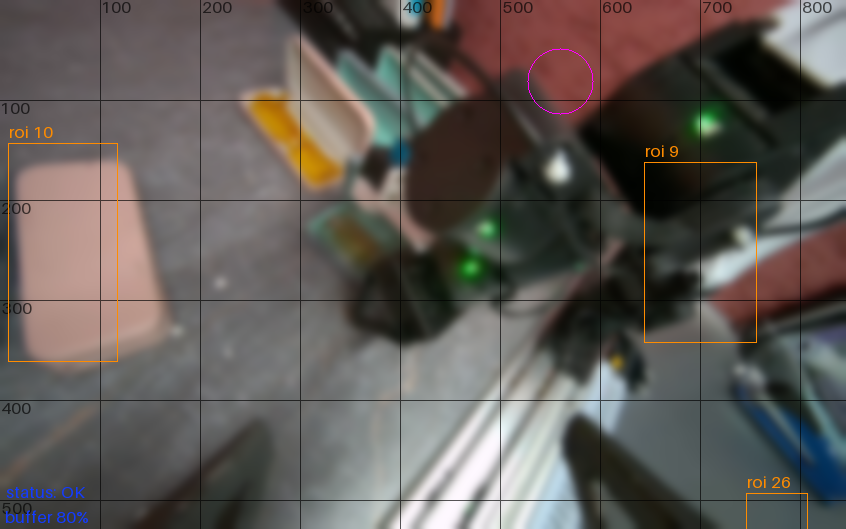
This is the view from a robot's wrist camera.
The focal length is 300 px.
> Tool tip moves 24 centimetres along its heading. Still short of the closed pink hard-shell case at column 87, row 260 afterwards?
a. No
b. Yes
a
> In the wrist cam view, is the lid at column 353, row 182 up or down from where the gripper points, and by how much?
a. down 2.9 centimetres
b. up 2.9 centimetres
b
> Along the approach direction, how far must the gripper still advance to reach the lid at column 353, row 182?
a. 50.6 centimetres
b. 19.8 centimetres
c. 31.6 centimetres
b
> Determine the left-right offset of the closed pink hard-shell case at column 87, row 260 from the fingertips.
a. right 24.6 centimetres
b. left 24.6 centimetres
b
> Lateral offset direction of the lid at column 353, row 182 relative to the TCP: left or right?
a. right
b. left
b
